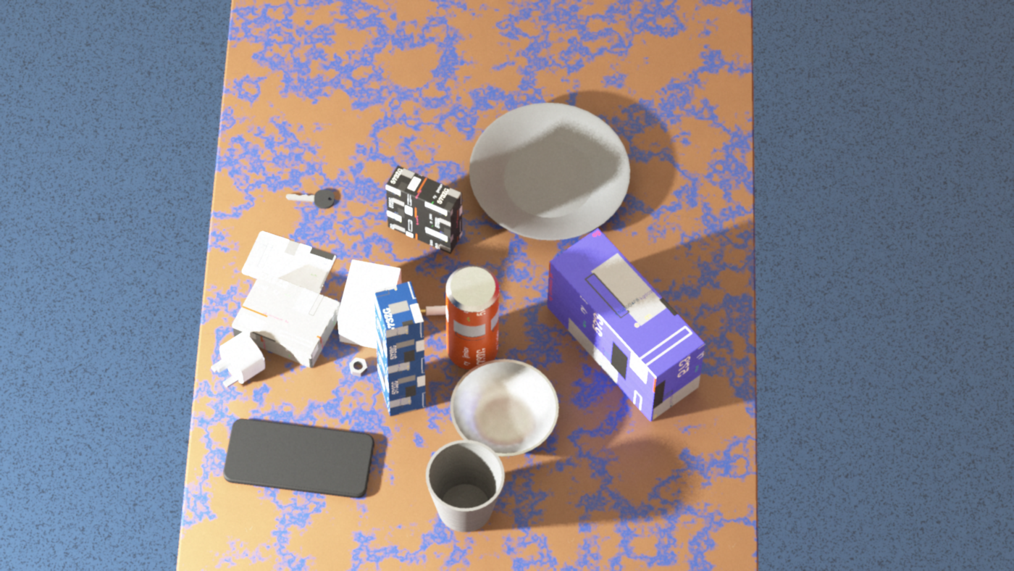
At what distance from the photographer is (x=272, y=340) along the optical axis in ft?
9.64

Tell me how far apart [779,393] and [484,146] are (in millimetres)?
948

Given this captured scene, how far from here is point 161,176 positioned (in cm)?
403.3

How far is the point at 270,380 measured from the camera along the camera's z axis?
294.7 centimetres

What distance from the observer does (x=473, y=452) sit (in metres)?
2.84

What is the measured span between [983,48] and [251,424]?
163.7cm

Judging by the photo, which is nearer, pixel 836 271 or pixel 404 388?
pixel 404 388

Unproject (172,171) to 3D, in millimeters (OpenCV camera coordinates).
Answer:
(-471, -161, 4038)

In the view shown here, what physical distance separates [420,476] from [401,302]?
21.2 cm

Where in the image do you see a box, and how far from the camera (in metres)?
(287, 319), 2.950 metres

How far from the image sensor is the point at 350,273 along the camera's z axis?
116.06 inches

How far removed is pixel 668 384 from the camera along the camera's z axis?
288.2 cm

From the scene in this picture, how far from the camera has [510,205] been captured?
304.5 centimetres

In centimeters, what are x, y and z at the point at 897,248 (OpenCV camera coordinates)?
(54.4, -5.2, 399.1)

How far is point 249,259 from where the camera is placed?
3016 millimetres

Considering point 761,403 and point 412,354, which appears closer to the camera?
point 412,354

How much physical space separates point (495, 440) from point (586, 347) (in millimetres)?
141

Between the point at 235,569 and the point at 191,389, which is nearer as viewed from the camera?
the point at 235,569

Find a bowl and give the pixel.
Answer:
[505, 406]
